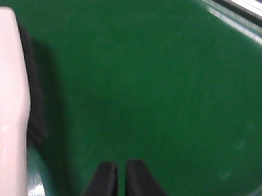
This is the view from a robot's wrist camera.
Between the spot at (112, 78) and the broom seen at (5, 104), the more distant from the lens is the spot at (112, 78).
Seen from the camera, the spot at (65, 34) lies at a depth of 40.1 cm.
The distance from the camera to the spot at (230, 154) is 30.5 cm.
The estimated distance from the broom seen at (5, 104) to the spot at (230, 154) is 19.4 cm.
